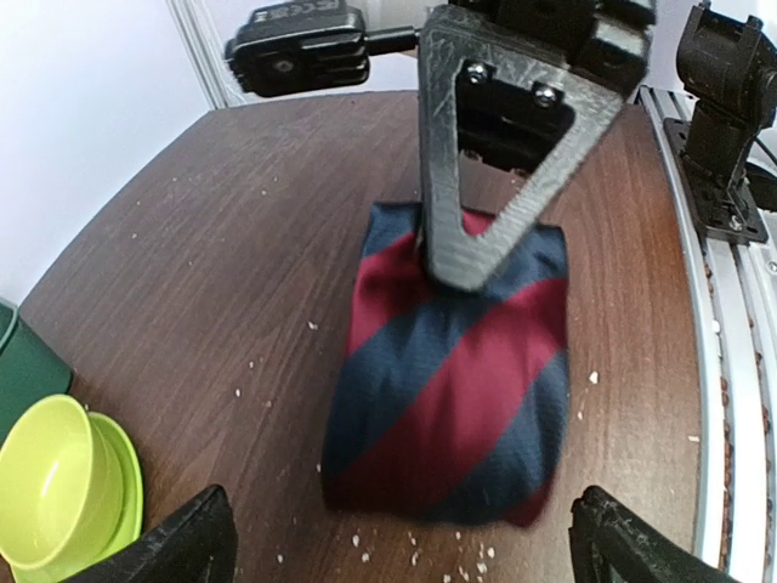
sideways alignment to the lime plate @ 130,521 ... left by 160 mm
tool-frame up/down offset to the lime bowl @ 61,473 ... down by 105 mm
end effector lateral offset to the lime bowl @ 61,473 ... left by 239 mm
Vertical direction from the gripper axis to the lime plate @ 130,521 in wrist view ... down
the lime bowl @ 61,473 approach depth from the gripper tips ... 70 mm
